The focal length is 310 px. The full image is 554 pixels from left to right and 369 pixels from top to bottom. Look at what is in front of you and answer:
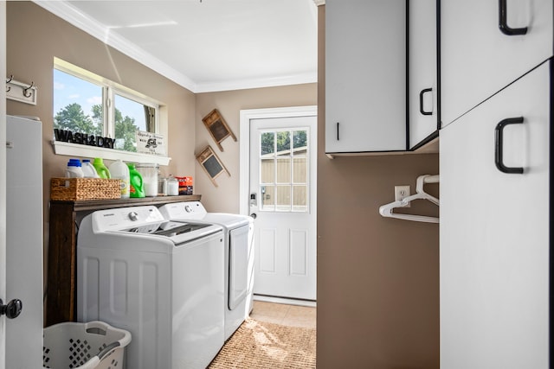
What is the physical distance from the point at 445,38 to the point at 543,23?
1.33 ft

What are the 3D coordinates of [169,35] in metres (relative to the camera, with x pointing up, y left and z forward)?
(1.16, 0.84, 2.41)

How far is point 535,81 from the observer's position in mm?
372

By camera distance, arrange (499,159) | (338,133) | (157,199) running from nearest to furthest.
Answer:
(499,159), (338,133), (157,199)

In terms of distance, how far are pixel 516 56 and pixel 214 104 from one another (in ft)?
11.1

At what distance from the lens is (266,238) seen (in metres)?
3.42

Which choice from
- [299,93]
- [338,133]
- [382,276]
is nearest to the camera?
[338,133]

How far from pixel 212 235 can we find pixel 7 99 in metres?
1.39

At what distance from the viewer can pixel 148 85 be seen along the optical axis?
2830 mm

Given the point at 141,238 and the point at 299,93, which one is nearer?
the point at 141,238

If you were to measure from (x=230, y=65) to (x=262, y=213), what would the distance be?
1562 mm

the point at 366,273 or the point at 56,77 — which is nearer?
the point at 366,273

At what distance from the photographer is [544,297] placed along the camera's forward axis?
1.18 ft

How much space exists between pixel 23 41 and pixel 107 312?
5.39 feet

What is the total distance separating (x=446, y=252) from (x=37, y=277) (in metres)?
1.50

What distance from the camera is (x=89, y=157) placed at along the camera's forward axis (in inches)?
86.8

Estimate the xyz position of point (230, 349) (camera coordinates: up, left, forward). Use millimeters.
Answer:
(-1270, 356, 2385)

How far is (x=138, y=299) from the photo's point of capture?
1795 mm

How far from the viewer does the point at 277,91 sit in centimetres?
336

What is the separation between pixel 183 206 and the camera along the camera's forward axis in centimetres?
291

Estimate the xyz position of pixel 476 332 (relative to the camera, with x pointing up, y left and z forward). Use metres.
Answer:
(-0.26, -0.35, 0.54)

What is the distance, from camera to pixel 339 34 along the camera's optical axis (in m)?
1.29

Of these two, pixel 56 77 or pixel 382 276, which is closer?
pixel 382 276
